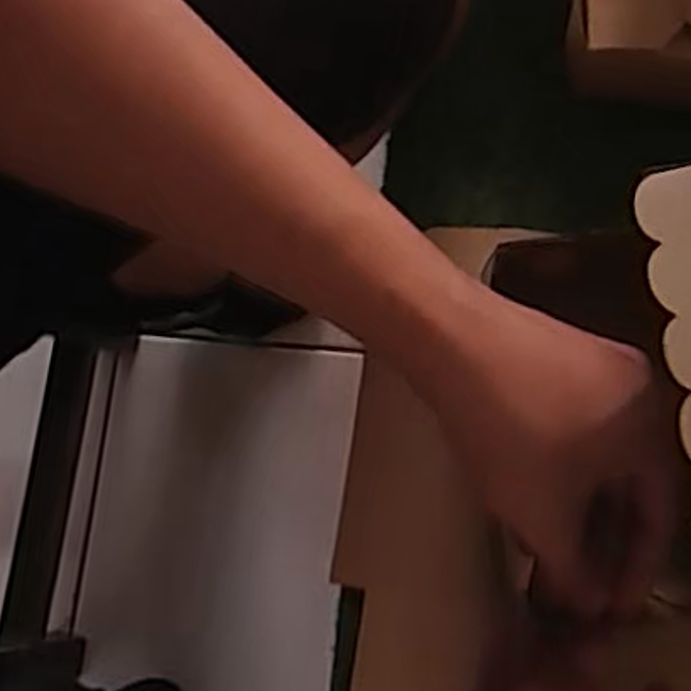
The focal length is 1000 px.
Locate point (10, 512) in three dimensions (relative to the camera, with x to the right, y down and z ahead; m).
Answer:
(-0.308, 0.149, 0.971)

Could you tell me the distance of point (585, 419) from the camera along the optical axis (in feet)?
1.24

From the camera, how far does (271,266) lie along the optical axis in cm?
36.5

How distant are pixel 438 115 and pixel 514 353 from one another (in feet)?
0.73

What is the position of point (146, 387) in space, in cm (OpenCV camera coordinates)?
(-19.3, 3.7, 99.7)

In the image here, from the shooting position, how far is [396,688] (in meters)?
0.51

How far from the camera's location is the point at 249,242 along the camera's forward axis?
14.12 inches

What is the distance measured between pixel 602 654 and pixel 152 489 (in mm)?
620

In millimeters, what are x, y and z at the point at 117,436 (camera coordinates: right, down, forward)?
(-219, 83, 995)

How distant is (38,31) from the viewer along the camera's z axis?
0.33 m

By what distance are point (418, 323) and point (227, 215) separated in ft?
0.25

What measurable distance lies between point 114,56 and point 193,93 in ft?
0.10

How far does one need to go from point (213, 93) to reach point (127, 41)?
0.03 meters

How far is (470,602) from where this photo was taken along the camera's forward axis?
1.682ft

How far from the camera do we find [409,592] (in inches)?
20.46

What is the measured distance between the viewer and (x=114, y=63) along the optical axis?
1.095ft

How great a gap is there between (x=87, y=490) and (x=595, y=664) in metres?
0.65

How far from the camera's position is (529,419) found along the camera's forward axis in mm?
371

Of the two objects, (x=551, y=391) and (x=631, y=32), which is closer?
(x=551, y=391)
